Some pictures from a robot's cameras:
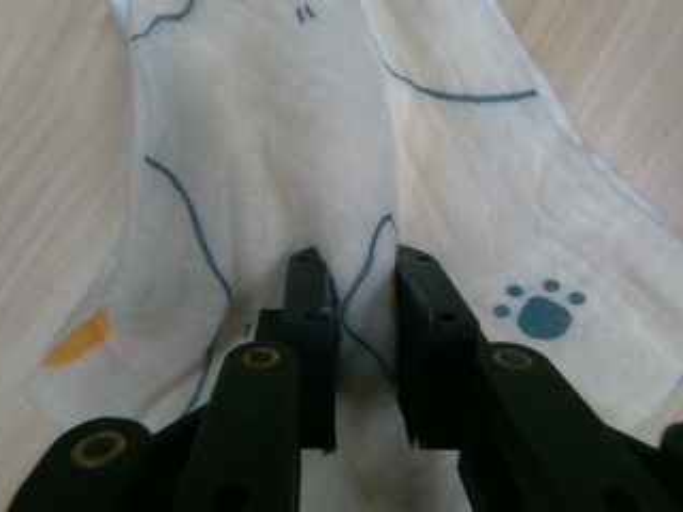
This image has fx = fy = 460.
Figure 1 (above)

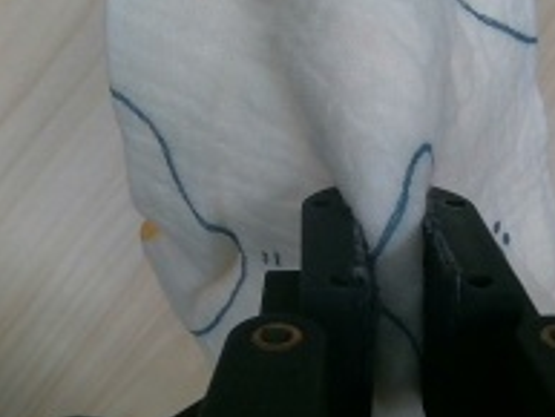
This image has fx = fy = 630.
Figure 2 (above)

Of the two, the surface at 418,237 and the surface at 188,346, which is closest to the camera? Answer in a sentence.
It looks like the surface at 418,237 is nearer.
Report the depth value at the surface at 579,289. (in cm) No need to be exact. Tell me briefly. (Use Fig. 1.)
Estimated at 10 centimetres.
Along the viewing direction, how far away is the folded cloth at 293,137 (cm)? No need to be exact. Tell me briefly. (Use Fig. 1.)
Roughly 10 centimetres from the viewpoint.
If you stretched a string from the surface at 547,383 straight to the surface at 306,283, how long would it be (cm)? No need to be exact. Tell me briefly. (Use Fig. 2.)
Close to 3 centimetres.
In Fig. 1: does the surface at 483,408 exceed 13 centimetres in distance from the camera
No
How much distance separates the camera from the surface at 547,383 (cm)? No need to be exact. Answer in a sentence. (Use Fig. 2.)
It's 6 centimetres away.
